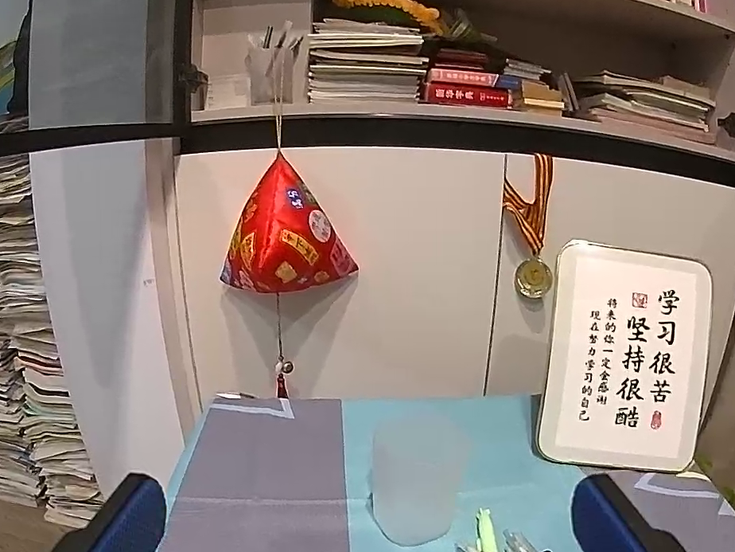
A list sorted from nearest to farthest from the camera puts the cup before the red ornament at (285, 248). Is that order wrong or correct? correct
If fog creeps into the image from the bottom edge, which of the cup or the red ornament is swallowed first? the cup
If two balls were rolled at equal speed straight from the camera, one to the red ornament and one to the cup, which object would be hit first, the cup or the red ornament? the cup
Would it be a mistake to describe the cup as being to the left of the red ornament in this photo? yes
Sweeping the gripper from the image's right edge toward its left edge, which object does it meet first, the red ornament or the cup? the cup
